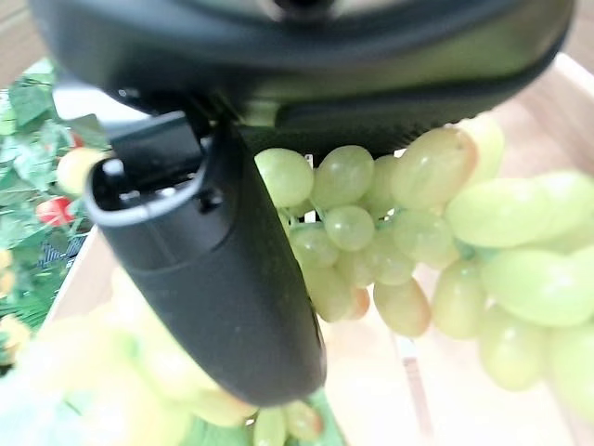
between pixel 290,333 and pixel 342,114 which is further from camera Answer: Pixel 290,333
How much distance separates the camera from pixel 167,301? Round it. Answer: 6 cm
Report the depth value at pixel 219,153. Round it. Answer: 6 cm
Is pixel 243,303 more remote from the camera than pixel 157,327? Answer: No
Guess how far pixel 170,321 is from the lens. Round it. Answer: 7 cm
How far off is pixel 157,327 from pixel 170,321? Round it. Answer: 3 cm
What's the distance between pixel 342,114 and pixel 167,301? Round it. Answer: 6 cm
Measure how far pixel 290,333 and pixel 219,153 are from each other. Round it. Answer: 5 cm
